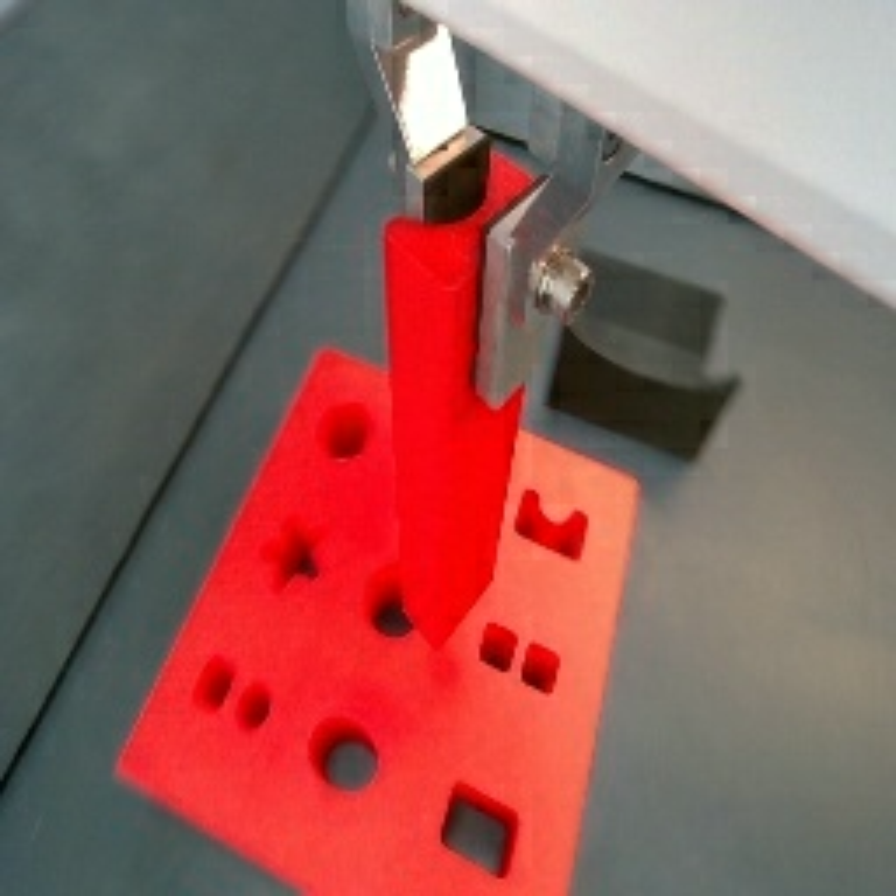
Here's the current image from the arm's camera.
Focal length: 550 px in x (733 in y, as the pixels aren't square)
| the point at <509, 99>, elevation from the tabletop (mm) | 23 |
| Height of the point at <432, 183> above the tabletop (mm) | 277 |
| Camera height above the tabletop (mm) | 354 |
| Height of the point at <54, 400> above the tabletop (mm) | 79 |
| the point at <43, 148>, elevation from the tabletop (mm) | 154 |
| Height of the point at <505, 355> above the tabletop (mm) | 256 |
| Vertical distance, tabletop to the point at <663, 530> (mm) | 0 |
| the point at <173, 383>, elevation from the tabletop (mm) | 31 |
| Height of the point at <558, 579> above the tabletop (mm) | 50 |
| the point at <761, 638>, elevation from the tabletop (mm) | 0 |
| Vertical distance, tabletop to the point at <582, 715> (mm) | 49 |
